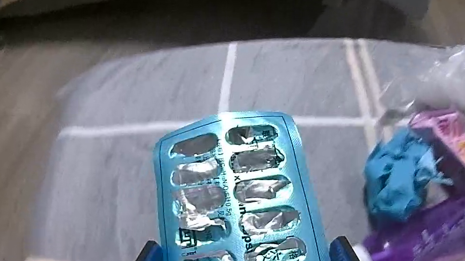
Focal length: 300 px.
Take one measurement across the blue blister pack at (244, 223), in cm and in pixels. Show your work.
Physical size ≈ 6.4 cm
Endpoints: (161, 237), (318, 211)
Apparent size = √((318 − 161)² + (237 − 211)²) = 159 px
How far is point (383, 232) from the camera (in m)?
0.152
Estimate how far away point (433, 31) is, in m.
0.673
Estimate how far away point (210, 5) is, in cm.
75.2
